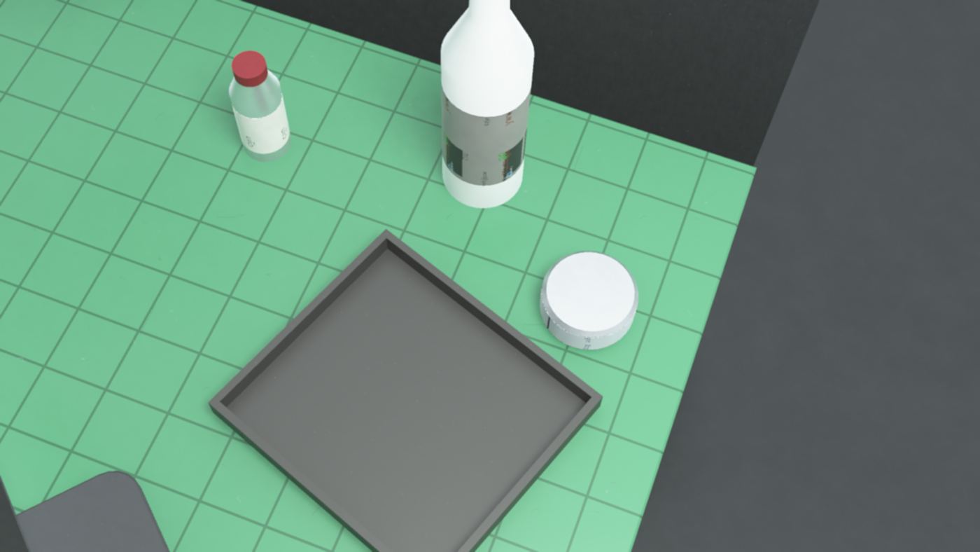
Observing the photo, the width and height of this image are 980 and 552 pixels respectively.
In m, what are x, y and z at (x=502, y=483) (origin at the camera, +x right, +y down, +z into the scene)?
(0.010, 0.173, 1.050)

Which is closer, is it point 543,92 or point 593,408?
point 593,408

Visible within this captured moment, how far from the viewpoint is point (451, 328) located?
3.654ft

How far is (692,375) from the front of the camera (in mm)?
2092

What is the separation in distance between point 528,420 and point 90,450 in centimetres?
37.0

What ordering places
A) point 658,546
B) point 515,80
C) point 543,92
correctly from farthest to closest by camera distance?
point 658,546
point 543,92
point 515,80

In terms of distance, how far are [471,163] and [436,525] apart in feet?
1.033

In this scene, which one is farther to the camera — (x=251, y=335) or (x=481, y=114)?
(x=251, y=335)

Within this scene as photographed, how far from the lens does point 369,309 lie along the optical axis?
1120mm

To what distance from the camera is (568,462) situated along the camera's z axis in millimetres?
1063

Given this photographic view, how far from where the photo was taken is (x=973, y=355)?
212.2 cm

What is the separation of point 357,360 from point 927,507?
124.8 centimetres

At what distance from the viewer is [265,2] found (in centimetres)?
175.2

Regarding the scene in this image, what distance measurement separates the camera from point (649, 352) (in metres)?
1.112

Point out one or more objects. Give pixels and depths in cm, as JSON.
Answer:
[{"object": "tray", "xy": [406, 405], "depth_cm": 107.9}, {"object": "bottle", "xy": [259, 108], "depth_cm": 111.5}]

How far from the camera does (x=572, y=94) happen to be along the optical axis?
65.91 inches

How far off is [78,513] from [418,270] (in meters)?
0.353

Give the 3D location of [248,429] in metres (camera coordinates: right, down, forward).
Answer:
(-0.200, 0.127, 1.044)
